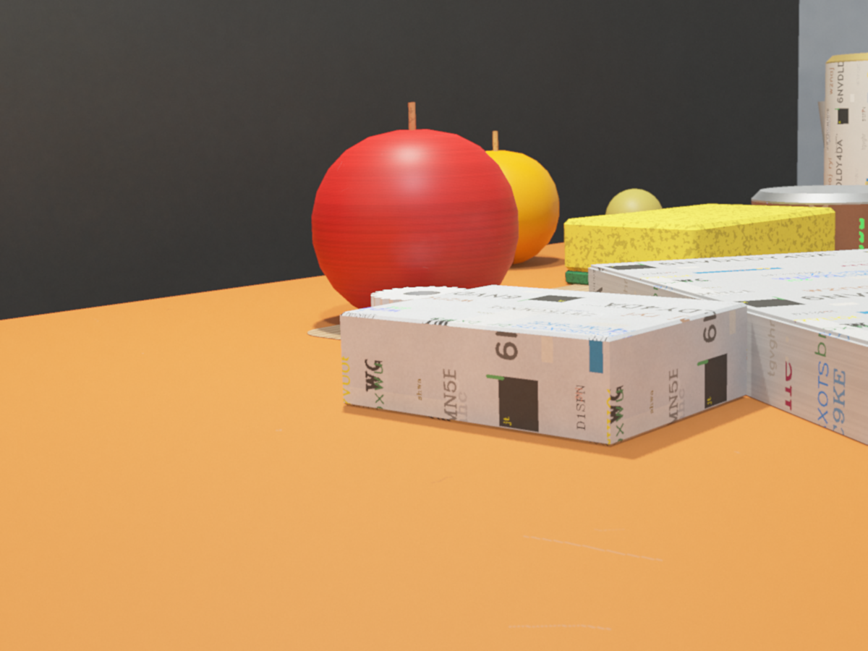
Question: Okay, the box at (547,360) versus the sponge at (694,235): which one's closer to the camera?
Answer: The box.

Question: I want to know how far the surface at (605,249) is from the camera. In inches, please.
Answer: Around 23.4 in.

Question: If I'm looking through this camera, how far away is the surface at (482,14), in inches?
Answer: Around 39.6 in.

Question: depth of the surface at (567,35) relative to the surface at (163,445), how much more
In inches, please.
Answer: Around 29.7 in.

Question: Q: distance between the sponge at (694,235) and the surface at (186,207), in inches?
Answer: Around 14.7 in.

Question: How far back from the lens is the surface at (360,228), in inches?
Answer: Around 18.8 in.

